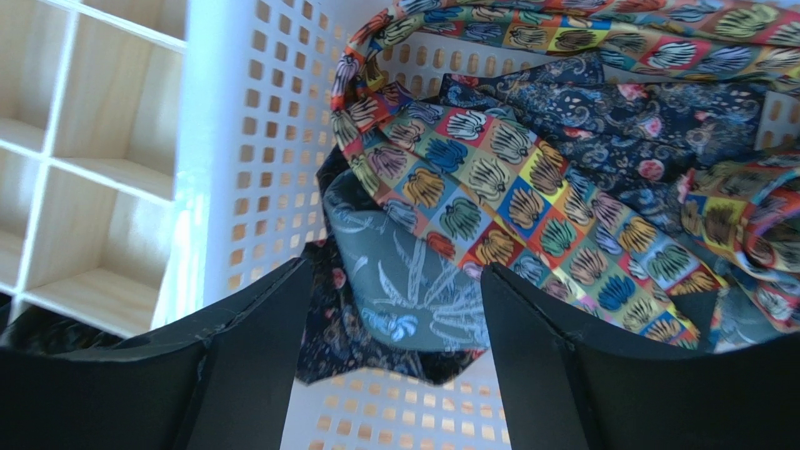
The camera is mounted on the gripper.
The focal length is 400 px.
Is a rightward sweep from the image centre the one that risks meeting the basket at (265, 45)?
Answer: No.
To slide the basket at (265, 45) away from the centre of the photo, which side of it should you push on, right or left?
Answer: Right.
